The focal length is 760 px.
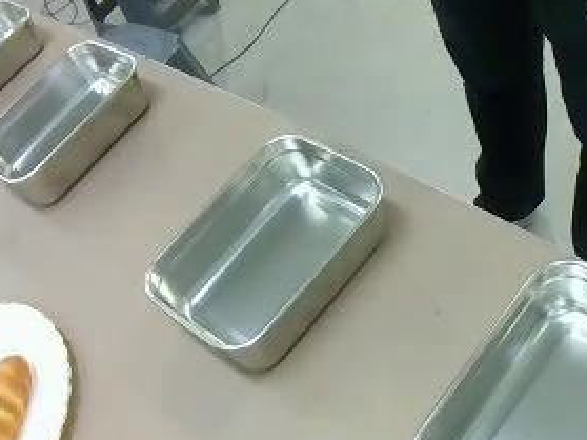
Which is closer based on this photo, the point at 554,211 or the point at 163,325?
the point at 163,325

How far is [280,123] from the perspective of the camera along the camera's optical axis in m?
0.731

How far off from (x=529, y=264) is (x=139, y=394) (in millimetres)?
327

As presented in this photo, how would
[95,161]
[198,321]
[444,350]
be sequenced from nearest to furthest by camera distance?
[444,350]
[198,321]
[95,161]

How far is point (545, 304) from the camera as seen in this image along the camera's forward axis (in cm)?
50.2

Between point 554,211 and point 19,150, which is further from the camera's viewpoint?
point 554,211

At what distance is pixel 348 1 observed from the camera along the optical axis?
7.615 feet

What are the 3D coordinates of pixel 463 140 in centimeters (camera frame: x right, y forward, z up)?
(41.8, 184.2, 20.3)

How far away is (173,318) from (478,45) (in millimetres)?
814

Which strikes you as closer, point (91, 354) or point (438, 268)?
point (438, 268)

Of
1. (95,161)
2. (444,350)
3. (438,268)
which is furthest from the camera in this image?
(95,161)

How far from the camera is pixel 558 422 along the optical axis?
1.576 ft

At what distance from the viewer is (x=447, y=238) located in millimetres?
594

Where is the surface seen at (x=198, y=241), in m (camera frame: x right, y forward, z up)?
(-0.078, 0.624, -0.017)

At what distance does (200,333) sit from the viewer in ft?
1.829

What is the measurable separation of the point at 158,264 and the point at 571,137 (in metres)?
1.407

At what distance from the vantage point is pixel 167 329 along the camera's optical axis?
0.630 meters

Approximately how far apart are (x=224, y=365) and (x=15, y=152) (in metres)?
0.405

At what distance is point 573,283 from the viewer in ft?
1.610

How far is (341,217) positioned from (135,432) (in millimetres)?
245

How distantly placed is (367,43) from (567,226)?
0.868 m

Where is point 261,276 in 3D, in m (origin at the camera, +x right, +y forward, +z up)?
(-0.026, 0.629, -0.047)

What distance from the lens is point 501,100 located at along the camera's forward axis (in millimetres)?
1320
